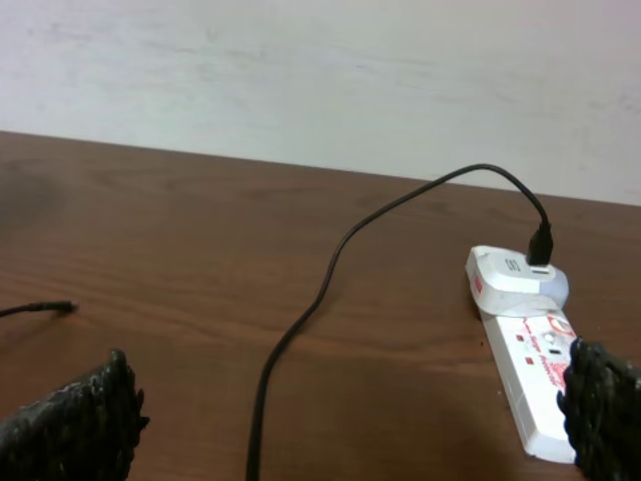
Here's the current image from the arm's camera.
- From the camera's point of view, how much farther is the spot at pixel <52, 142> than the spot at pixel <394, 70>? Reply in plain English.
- Close to 9.9 centimeters.
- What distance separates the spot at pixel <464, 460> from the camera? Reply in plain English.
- Around 25.7 centimeters.
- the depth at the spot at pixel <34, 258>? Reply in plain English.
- It's 40.5 centimeters away.
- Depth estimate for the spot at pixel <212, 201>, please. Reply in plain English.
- Looks like 51.8 centimeters.
